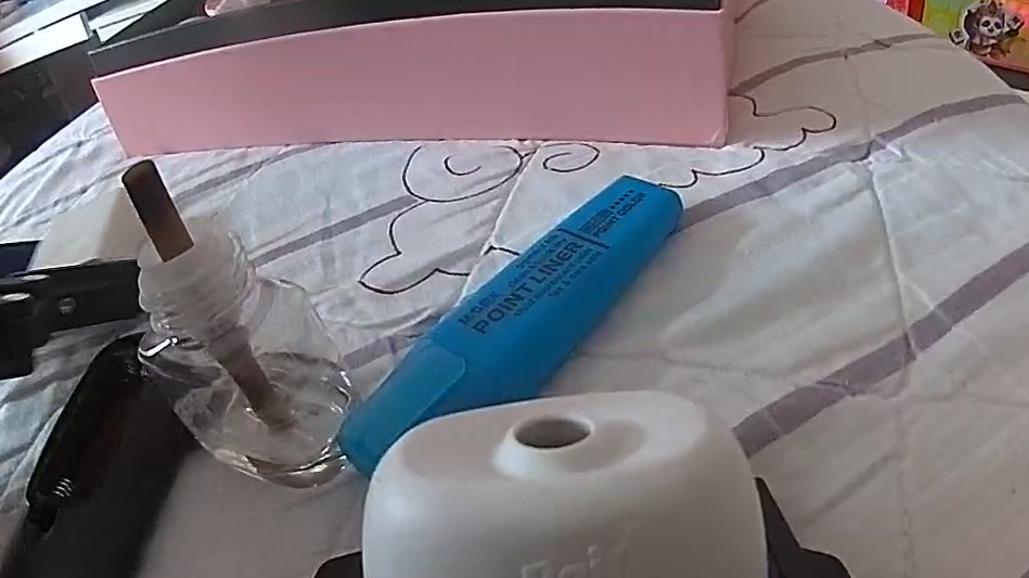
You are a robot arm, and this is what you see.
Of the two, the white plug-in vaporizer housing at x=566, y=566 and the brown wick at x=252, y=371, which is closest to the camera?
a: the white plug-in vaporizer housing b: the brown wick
a: the white plug-in vaporizer housing
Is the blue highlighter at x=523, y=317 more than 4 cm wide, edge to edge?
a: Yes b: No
b: No
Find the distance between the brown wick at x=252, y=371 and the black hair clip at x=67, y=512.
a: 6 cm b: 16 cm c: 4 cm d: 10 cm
a: 6 cm
